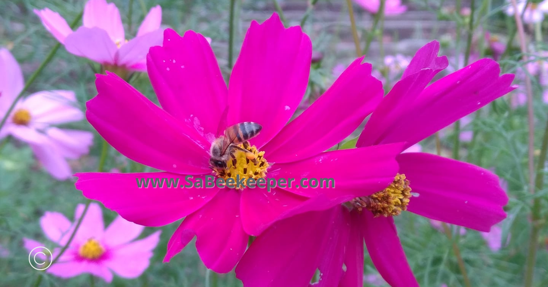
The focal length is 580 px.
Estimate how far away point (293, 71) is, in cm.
13.1
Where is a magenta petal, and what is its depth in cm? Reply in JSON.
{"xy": [144, 197], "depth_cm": 11.2}
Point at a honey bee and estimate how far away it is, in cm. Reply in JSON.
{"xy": [230, 143], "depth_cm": 13.7}
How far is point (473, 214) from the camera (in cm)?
12.2
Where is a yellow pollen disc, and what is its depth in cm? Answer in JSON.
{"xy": [387, 199], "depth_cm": 11.9}
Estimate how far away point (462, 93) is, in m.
0.117
